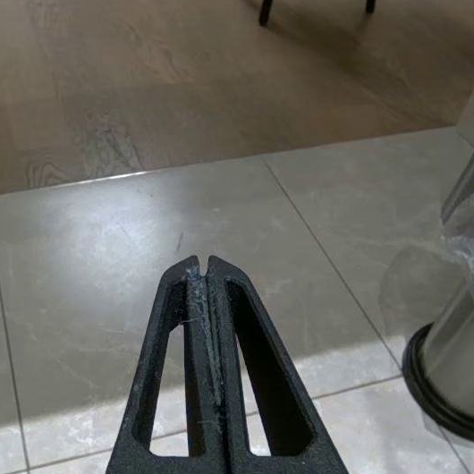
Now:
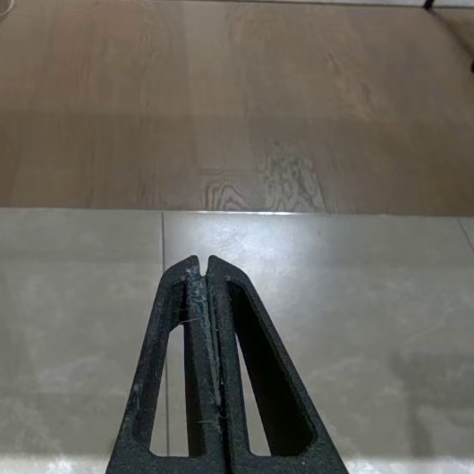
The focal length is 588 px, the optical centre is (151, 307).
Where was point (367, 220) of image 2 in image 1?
[181, 172]
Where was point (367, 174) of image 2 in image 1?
[177, 131]
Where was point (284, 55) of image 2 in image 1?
[87, 33]
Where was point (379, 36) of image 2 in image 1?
[174, 4]
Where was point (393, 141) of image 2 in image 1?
[197, 98]
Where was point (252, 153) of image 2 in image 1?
[67, 129]
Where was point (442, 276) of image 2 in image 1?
[252, 209]
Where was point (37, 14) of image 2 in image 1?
out of view
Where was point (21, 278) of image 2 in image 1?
out of view
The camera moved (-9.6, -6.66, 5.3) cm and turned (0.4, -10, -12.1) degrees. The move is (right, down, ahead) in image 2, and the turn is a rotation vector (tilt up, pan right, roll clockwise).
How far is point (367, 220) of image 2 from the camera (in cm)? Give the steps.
Same point in image 1: (181, 172)
Lens distortion: small
Without the rotation = (181, 172) rotated by (-0.4, 10, 12.1) degrees = (313, 193)
Parallax in x = 313 − 367 = -54 px
Pixels from centre = 313 − 151 = 162 px
Depth = (focal length × move right − pixels from centre × move ahead) / parallax = (588 × (-9.6) − 162 × 5.3) / (-54) = (-5644.8 − 858.6) / (-54) = -6503.4 / (-54) = 120.4 cm
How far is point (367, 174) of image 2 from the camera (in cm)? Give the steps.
Same point in image 1: (177, 131)
Lens distortion: small
Without the rotation = (177, 131) rotated by (-0.4, 10, 12.1) degrees = (318, 151)
Parallax in x = 318 − 367 = -49 px
Pixels from centre = 318 − 151 = 167 px
Depth = (focal length × move right − pixels from centre × move ahead) / parallax = (588 × (-9.6) − 167 × 5.3) / (-49) = (-5644.8 − 885.1) / (-49) = -6529.9 / (-49) = 133.3 cm
